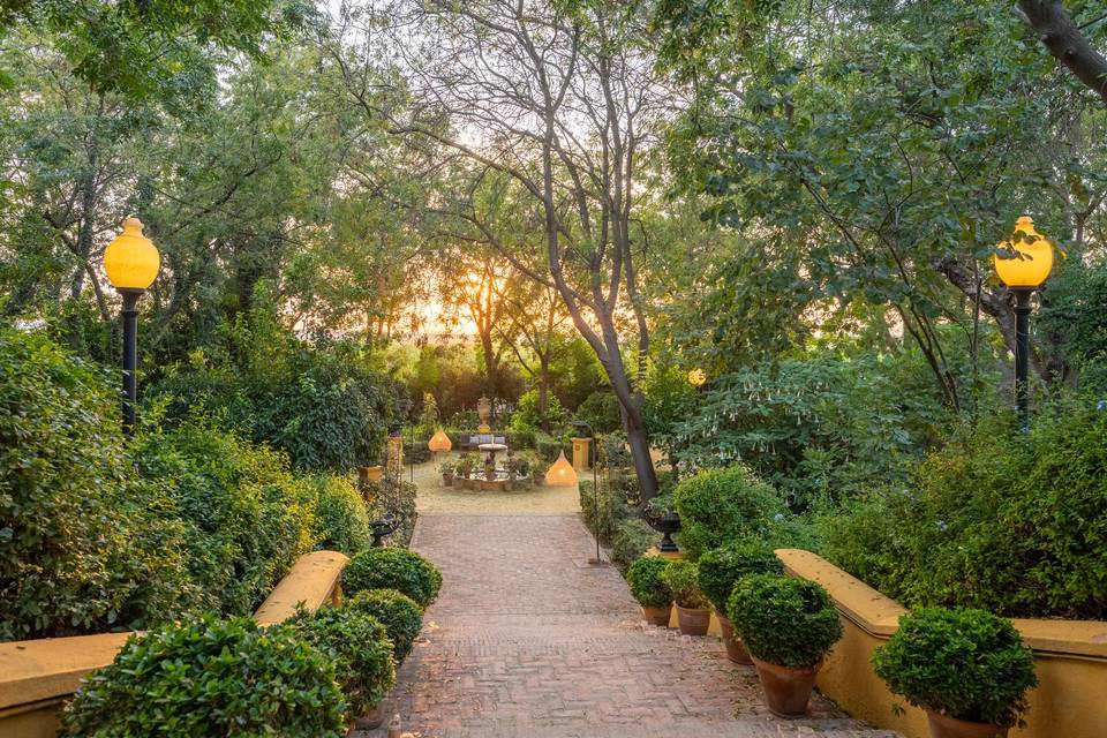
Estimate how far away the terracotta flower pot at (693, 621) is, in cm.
710.9
